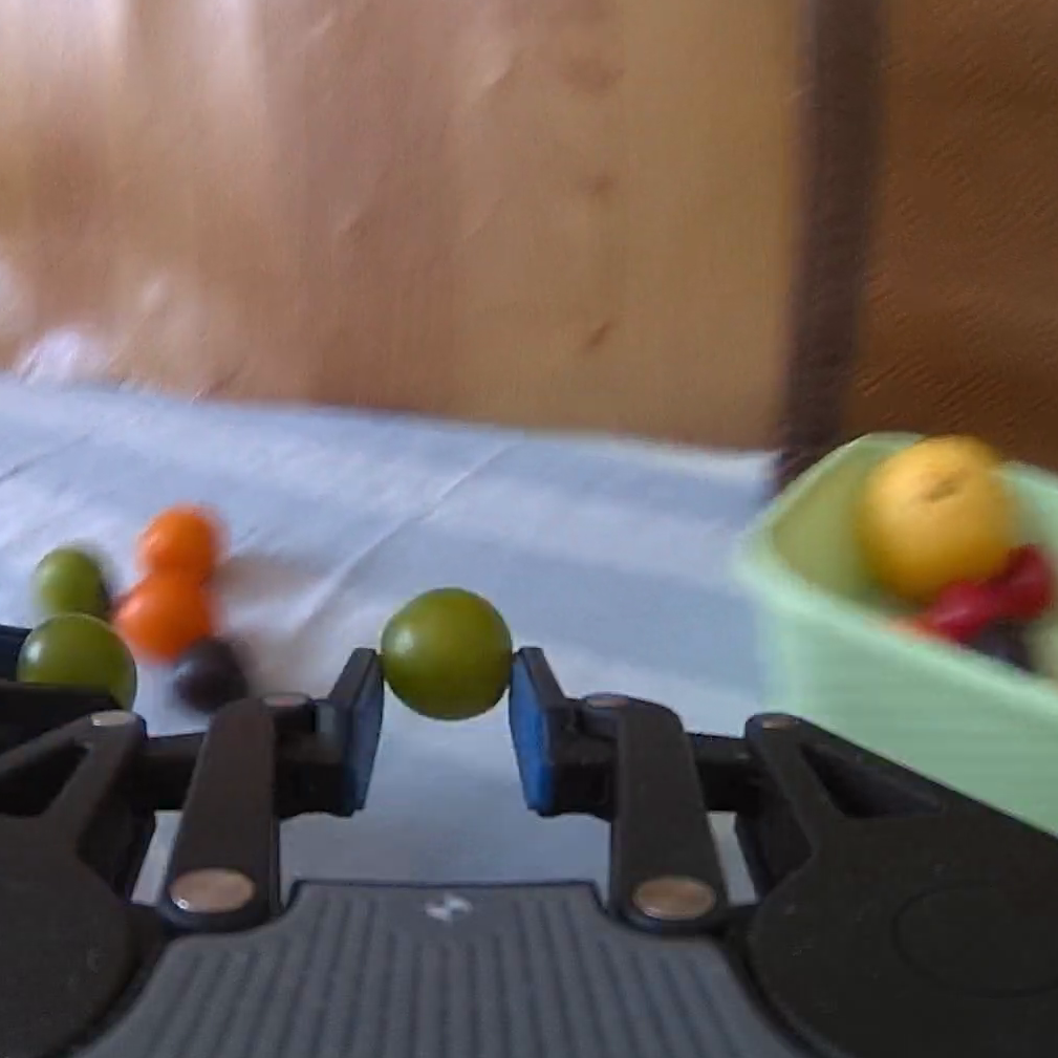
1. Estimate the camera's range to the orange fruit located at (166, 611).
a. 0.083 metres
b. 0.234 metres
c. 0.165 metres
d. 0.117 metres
b.
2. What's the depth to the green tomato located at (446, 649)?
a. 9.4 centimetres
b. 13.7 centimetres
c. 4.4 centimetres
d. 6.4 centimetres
b.
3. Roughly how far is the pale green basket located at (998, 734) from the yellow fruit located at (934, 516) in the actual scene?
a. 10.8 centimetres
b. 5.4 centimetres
a.
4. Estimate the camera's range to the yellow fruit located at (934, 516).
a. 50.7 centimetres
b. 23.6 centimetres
b.
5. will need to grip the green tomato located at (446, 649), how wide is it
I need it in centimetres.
2.4 centimetres
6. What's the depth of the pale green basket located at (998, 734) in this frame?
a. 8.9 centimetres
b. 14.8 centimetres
b.
